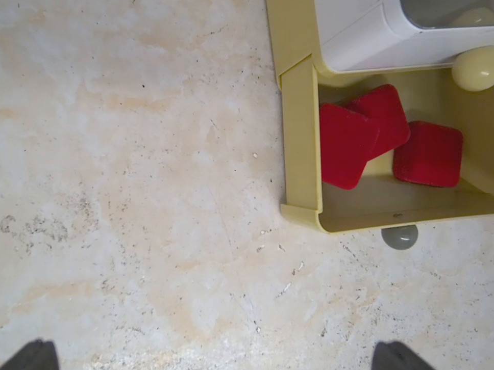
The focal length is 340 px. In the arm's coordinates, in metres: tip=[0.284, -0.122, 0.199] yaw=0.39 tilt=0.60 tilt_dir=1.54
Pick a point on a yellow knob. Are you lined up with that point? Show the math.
Yellow knob: at (479, 64)
Where the gripper would land, going straight down: (142, 241)
Gap right in the picture ≈ 0.198 m
Gap up in the picture ≈ 0.113 m
Picture right, in the arm's axes = (cos(yaw), sin(yaw)) = (cos(0.39), sin(0.39)) = (0.925, 0.380)
Picture up, in the arm's axes = (-sin(yaw), cos(yaw)) = (-0.380, 0.925)
Move = gap right × picture right + gap up × picture up = 0.198 × (0.925, 0.380) + 0.113 × (-0.380, 0.925) = (0.140, 0.180) m
New position = tip + move = (0.284, -0.122) + (0.140, 0.180) = (0.424, 0.058) m
Length of the move = √(0.140² + 0.180²) = 0.228 m
Lined up (within 0.02 m)? 0.228 ≥ 0.02, so no
